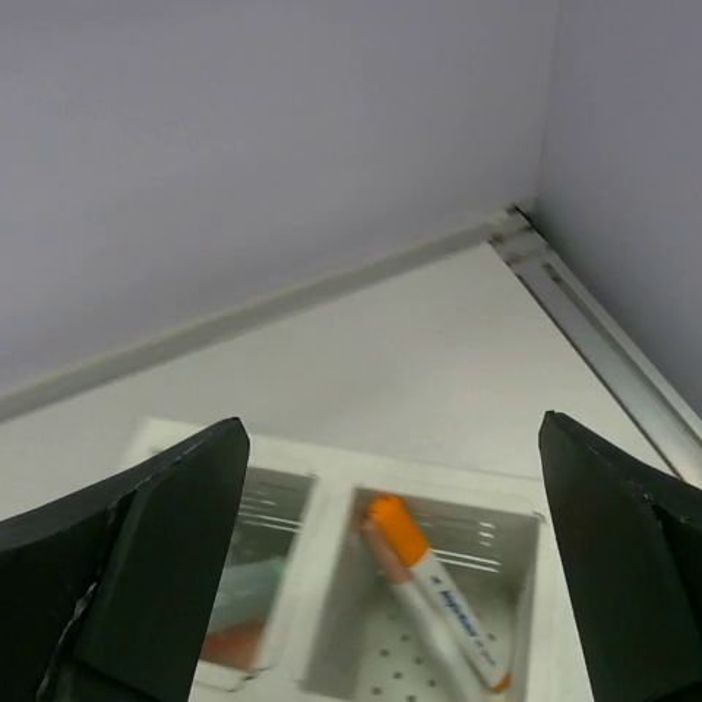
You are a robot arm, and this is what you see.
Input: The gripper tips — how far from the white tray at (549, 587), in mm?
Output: It measures 95 millimetres.
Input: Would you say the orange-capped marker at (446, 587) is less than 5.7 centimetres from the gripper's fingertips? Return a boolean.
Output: False
